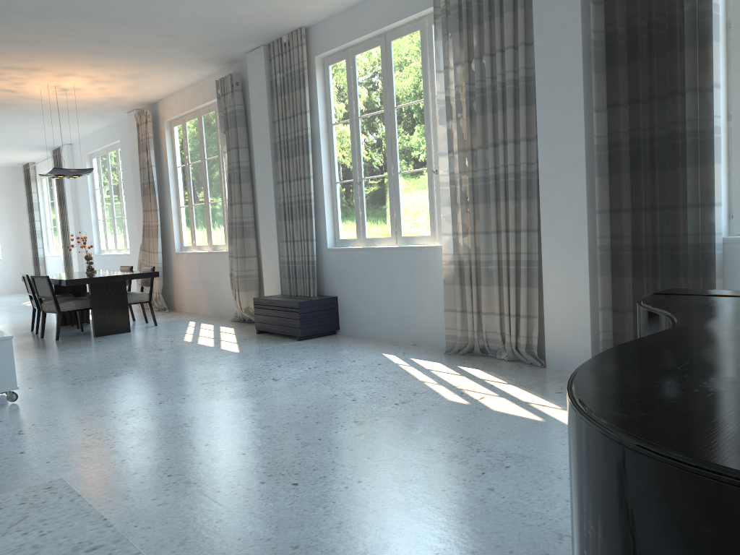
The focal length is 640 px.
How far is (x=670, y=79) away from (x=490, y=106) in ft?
4.58

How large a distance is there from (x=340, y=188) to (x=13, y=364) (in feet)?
11.4

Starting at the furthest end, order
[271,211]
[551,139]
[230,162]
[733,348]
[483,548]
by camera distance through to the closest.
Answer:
[230,162] > [271,211] > [551,139] > [483,548] > [733,348]

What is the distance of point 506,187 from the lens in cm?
489

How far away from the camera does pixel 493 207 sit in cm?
496

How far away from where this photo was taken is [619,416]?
0.87 m

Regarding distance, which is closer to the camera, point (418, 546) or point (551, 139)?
point (418, 546)

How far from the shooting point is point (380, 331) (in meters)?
6.32

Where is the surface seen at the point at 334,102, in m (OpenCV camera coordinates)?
(-0.37, -1.90, 6.68)

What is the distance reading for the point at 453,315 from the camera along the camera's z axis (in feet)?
17.7

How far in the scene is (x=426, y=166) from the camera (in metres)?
5.76

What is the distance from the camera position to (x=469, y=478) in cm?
277

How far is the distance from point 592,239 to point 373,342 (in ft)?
8.27

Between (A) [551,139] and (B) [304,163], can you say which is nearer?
(A) [551,139]

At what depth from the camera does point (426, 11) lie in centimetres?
547

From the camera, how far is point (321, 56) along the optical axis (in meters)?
6.66

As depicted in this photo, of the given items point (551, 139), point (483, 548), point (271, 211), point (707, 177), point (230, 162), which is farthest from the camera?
point (230, 162)

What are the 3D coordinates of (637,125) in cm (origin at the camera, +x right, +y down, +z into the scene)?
(167, -100, 400)

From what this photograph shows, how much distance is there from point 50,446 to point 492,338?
322 centimetres

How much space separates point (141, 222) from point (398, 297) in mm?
6111

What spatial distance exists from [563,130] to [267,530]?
3.31m

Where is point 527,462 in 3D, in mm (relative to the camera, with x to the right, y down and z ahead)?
(714, 802, 2912)

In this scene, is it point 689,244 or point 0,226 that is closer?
point 689,244
